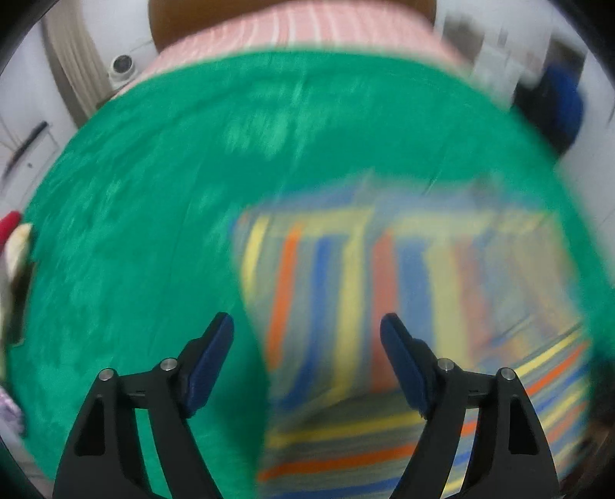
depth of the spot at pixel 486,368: 5.3 inches.
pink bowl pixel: Not found.
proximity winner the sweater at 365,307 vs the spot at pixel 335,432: The spot at pixel 335,432.
